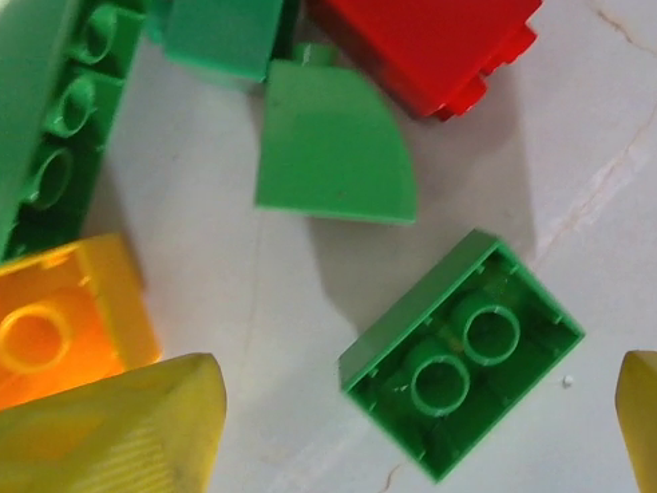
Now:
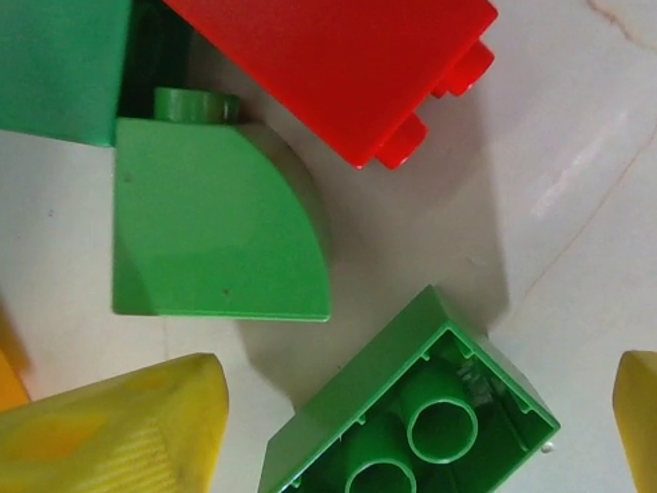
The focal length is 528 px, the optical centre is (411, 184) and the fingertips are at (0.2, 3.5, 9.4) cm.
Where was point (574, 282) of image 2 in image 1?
[589, 235]
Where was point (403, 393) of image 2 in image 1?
[458, 307]
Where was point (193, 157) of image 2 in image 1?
[322, 90]
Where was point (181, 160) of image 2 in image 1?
[314, 91]
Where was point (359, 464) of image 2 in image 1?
[424, 359]
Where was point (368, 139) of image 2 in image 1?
[449, 85]
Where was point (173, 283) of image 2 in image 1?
[302, 184]
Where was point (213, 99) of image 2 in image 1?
[336, 52]
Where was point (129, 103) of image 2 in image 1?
[278, 50]
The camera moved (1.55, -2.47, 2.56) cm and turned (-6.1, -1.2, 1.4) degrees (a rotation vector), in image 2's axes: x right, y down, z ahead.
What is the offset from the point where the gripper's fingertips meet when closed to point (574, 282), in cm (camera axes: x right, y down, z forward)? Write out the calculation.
In image 1: (589, 235)
Lens distortion: small
Without the rotation = (589, 235) rotated by (6.1, 1.2, -1.4) degrees = (601, 174)
Parallax in y = 174 - 282 = -108 px
Pixels from centre = 174 - 184 = -10 px
Depth = (focal length * move down - pixels from centre * move ahead) / parallax = (528 * (-2.47) - (-10) * 2.56) / (-108) = (-1304.16 - (-25.6)) / (-108) = -1278.56 / (-108) = 11.8 cm
Right of the camera = (x - centre x) * depth / focal length = (574 - 411) * 11.8 / 528 = 3.6 cm
Down from the camera = (y - centre y) * depth / focal length = (282 - 184) * 11.8 / 528 = 2.2 cm
Offset = (right, down, depth) - fingertips = (3.6, 2.2, 11.8) - (0.2, 3.5, 9.4) = (3.4, -1.3, 2.4) cm
Between the fingers? no
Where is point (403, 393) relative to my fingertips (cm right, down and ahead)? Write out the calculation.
In image 1: (458, 307)
Lens distortion: small
Without the rotation = (458, 307) rotated by (6.1, 1.2, -1.4) degrees = (470, 248)
Parallax in y = 248 - 393 = -145 px
Pixels from centre = 248 - 184 = 64 px
Depth = (focal length * move down - pixels from centre * move ahead) / parallax = (528 * (-2.47) - 64 * 2.56) / (-145) = (-1304.16 - 163.84) / (-145) = -1468 / (-145) = 10.1 cm
Right of the camera = (x - centre x) * depth / focal length = (403 - 411) * 10.1 / 528 = -0.2 cm
Down from the camera = (y - centre y) * depth / focal length = (393 - 184) * 10.1 / 528 = 4.0 cm
Offset = (right, down, depth) - fingertips = (-0.2, 4.0, 10.1) - (0.2, 3.5, 9.4) = (-0.4, 0.5, 0.7) cm
Between the fingers? yes
